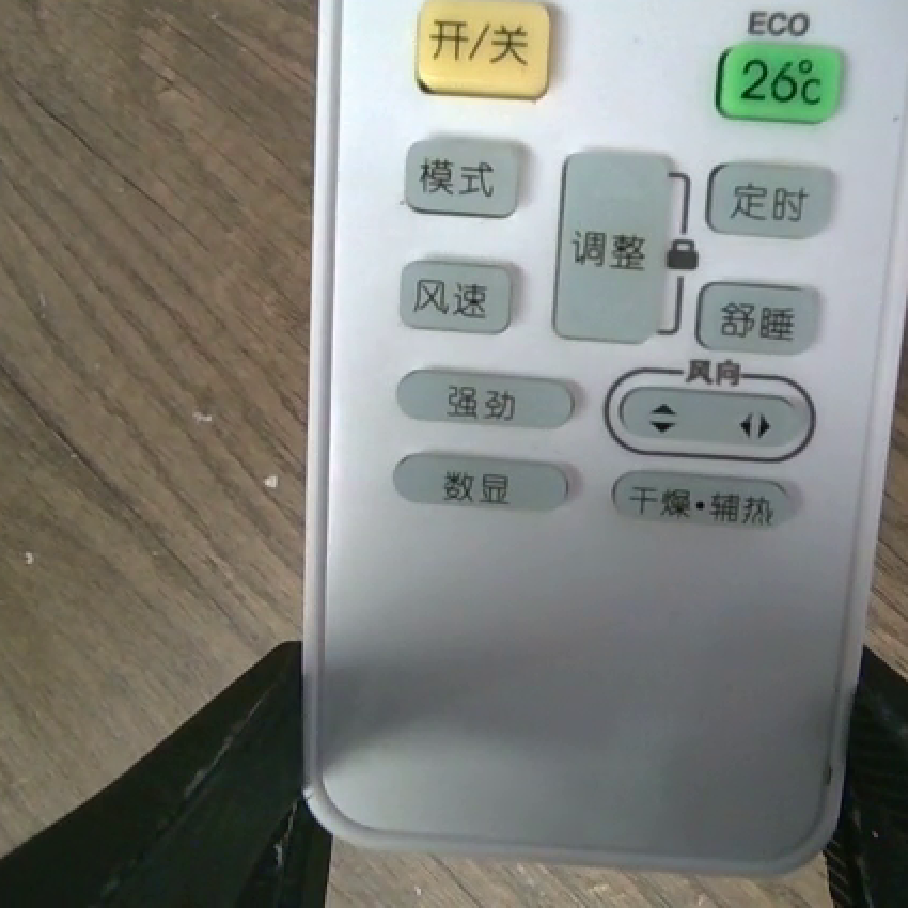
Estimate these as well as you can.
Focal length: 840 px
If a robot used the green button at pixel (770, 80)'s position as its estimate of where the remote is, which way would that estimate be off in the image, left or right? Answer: right
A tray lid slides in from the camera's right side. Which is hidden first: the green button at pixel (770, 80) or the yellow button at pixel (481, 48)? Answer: the green button
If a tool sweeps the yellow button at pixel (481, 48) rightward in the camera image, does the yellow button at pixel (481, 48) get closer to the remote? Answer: yes
